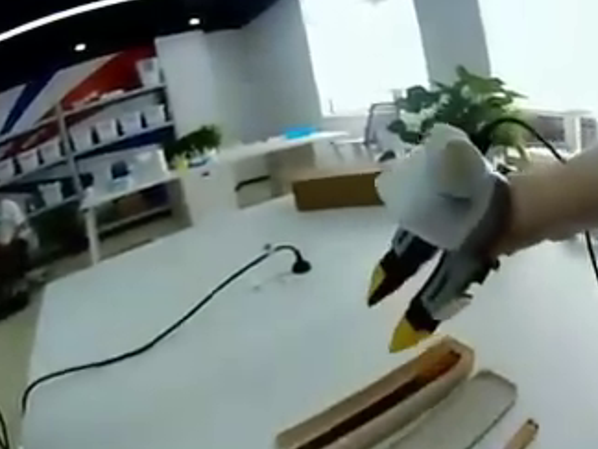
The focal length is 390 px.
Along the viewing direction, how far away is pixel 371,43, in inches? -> 148.9
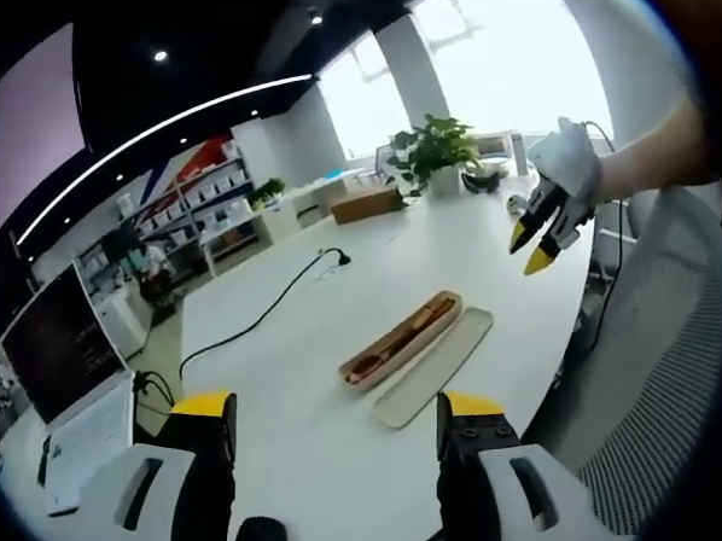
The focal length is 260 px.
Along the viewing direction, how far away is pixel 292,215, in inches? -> 119.7
